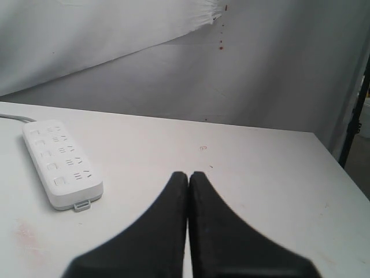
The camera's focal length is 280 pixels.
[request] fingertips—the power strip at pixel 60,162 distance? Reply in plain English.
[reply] 38.1 centimetres in a straight line.
